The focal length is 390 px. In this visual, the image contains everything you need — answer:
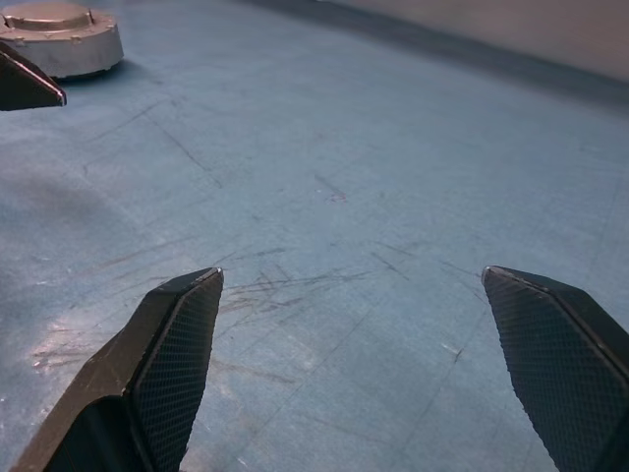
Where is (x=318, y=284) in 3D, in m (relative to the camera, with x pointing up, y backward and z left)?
(-0.022, -0.175, -0.005)

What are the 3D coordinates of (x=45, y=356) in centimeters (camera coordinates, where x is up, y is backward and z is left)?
(-4.5, -14.1, 9.7)

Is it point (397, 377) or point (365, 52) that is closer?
point (397, 377)

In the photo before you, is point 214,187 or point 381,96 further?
point 381,96

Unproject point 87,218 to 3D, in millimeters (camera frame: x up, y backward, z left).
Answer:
(9, -198, 113)

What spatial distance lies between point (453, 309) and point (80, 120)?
27.4cm

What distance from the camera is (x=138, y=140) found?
259mm

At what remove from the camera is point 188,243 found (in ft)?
0.62

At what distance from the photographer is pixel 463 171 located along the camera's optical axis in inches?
10.23

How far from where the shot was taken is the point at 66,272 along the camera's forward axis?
0.563 ft

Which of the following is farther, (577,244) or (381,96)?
(381,96)

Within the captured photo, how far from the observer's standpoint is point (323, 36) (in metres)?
0.49

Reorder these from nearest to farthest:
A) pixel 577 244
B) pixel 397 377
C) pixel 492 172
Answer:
pixel 397 377, pixel 577 244, pixel 492 172

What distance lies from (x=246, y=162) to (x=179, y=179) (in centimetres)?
4.3

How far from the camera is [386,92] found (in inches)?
14.18

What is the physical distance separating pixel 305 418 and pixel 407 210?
132 millimetres

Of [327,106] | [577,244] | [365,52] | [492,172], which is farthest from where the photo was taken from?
[365,52]

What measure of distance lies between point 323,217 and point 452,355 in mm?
95

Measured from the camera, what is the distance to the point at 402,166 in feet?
0.85

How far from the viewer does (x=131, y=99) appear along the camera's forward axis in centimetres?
30.5

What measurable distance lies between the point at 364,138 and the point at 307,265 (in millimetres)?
138

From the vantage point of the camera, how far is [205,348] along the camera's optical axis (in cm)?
9.1

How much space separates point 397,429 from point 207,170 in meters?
0.18
